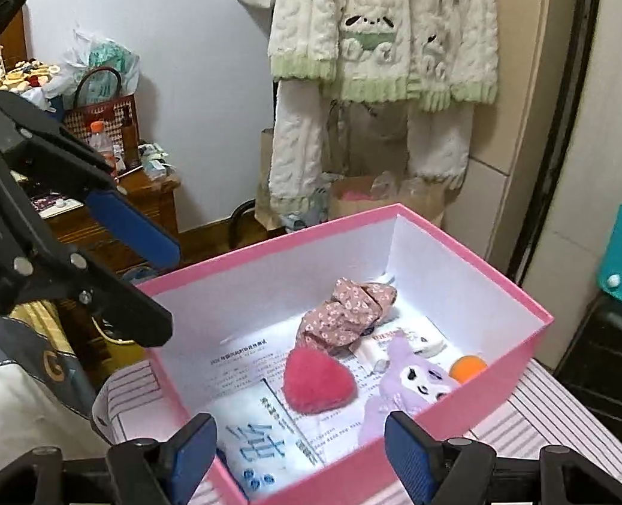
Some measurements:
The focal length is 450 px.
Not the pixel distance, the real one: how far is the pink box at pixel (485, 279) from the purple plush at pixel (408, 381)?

The real-world distance between the pink box at pixel (485, 279) and the purple plush at pixel (408, 381) is approximately 11.6cm.

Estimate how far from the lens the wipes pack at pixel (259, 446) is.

Measured from the camera, the wipes pack at pixel (259, 446) is 30.9cm away.

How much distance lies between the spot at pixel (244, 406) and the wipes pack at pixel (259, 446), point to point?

The spot at pixel (244, 406) and the wipes pack at pixel (259, 446) are 4.9cm apart.

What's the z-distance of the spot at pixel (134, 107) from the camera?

Seen from the camera, the spot at pixel (134, 107) lies at a depth of 116.0cm.

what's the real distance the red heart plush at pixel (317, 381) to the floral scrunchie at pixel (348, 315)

Measured point to point, the red heart plush at pixel (317, 381) and the floral scrunchie at pixel (348, 315) are 6.3cm apart.

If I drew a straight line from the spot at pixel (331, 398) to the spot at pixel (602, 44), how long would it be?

The 3D distance between the spot at pixel (331, 398) and the spot at pixel (602, 44) comes to 89.6cm.

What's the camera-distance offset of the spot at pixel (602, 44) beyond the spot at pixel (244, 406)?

The camera's distance to the spot at pixel (602, 44) is greater than its distance to the spot at pixel (244, 406) by 35.7cm.

